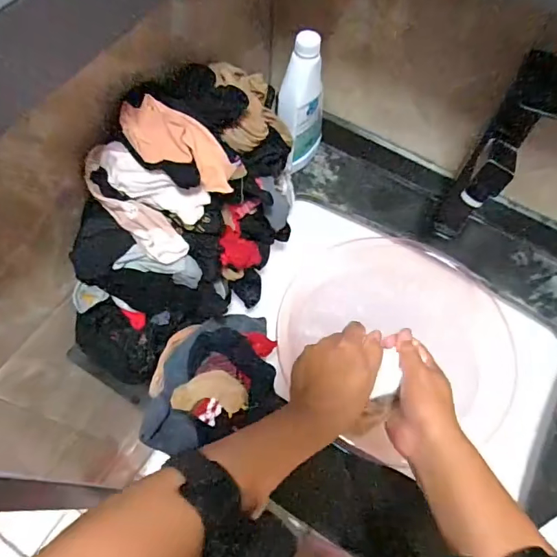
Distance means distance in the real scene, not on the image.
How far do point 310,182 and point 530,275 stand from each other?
14.05 inches

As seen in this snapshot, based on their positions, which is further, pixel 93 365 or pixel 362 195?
pixel 362 195

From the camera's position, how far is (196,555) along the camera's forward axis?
29.9 cm

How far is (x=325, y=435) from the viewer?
1.338 feet

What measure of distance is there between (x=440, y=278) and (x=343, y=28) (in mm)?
379

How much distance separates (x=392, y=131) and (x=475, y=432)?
1.460 feet

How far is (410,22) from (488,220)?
296 mm

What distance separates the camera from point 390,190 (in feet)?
2.342

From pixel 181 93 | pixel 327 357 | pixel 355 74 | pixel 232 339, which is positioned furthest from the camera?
pixel 355 74

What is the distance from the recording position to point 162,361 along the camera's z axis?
541 millimetres

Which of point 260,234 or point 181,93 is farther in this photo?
point 260,234

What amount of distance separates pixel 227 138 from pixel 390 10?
27.7cm

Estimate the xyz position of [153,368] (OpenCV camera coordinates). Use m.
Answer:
(-0.151, 0.109, 0.540)

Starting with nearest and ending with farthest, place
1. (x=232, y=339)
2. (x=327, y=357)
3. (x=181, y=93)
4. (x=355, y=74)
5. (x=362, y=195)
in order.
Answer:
(x=327, y=357) → (x=181, y=93) → (x=232, y=339) → (x=355, y=74) → (x=362, y=195)

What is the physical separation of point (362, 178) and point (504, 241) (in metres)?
0.235

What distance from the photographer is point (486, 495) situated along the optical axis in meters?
0.355

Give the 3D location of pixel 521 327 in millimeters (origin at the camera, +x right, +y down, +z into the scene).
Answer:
(339, 68, 627)

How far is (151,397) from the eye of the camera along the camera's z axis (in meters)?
0.541

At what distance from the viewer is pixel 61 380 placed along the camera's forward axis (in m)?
0.641

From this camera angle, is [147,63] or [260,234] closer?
[147,63]

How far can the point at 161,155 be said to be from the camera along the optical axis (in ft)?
1.399

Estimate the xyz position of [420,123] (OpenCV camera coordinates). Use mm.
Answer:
(203, -222, 642)

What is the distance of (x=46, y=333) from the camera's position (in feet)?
1.837
